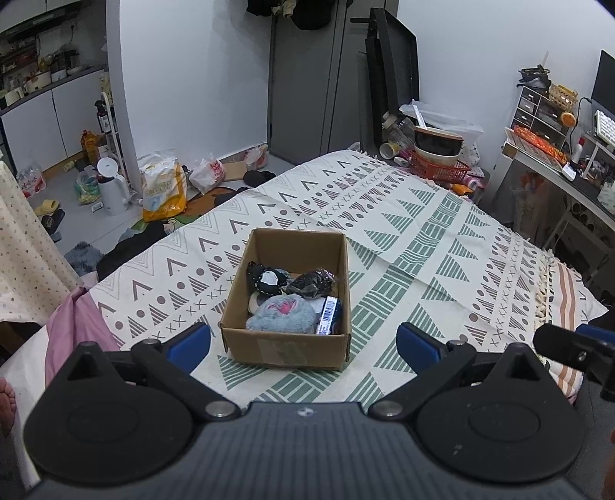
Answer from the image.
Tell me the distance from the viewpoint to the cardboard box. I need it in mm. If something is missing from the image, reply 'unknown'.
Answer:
About 395 mm.
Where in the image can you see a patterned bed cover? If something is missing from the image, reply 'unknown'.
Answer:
423,239
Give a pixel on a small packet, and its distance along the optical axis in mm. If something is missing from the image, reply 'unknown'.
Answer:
329,321, 362 mm
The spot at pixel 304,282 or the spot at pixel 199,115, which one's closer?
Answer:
That would be the spot at pixel 304,282.
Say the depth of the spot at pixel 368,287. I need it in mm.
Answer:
500 mm.
